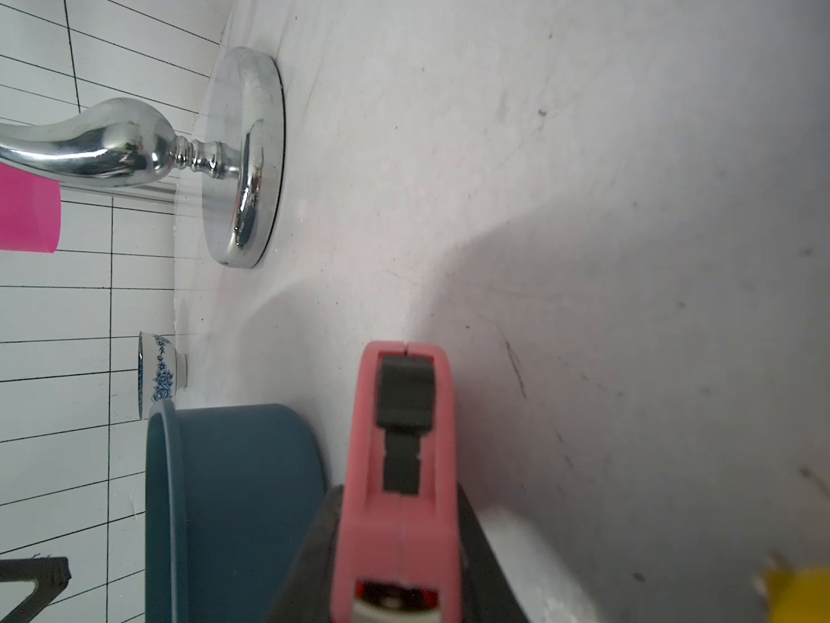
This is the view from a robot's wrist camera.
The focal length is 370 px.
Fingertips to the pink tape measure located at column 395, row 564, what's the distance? approximately 3.3 cm
